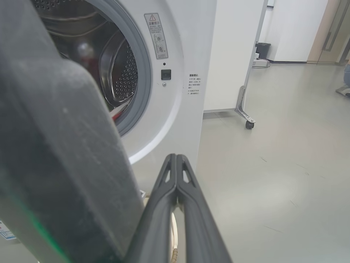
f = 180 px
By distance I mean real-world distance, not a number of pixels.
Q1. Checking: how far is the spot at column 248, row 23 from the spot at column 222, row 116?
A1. Best guess: 56.4 cm.

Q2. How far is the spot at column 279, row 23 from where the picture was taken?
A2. 253.3 cm.

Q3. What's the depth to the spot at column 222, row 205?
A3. The depth is 64.4 cm.

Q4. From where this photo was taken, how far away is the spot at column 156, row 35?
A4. Close to 34.2 cm.

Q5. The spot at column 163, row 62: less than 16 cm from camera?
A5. no

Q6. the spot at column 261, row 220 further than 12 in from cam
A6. yes

